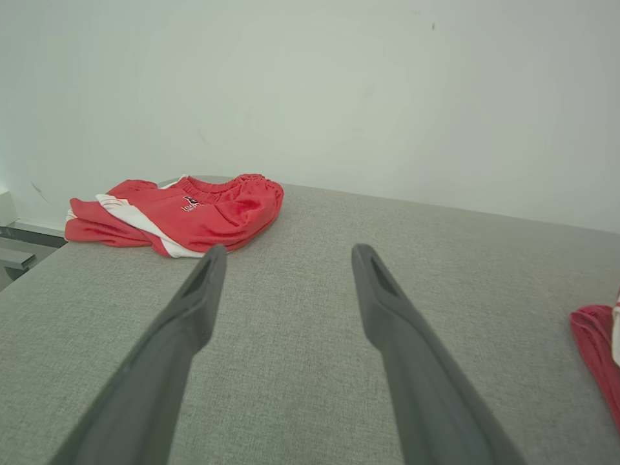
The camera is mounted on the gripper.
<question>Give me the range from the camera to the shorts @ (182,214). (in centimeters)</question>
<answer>It's roughly 32.1 centimeters from the lens.</answer>
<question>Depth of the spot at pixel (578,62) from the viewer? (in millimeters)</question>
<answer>Somewhere near 524 millimeters.</answer>
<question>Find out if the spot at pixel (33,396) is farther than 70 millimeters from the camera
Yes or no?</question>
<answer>yes</answer>
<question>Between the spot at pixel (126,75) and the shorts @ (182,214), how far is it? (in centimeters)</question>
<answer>Roughly 47.1 centimeters in a straight line.</answer>
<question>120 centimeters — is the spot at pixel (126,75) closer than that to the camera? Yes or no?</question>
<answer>yes</answer>
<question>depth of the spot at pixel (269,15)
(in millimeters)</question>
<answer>Its depth is about 540 millimeters.</answer>
